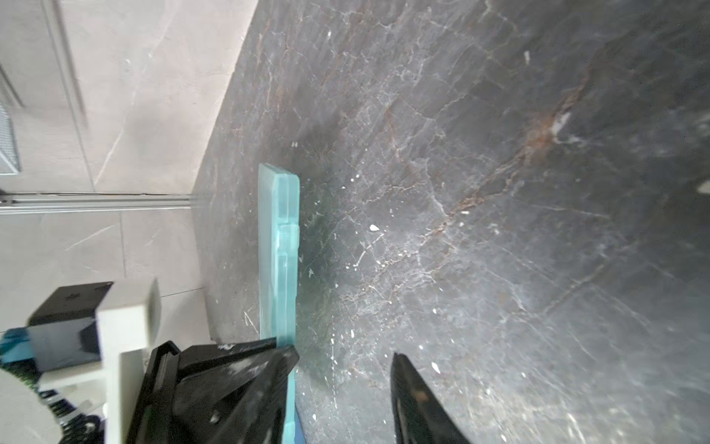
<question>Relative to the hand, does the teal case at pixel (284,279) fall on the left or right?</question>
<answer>left</answer>
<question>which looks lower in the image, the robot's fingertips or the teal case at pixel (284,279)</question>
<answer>the robot's fingertips</answer>
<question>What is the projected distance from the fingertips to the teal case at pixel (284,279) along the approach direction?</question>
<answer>85 millimeters</answer>
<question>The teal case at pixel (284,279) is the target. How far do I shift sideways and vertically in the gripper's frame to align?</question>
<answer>left by 44 millimeters / down by 30 millimeters</answer>
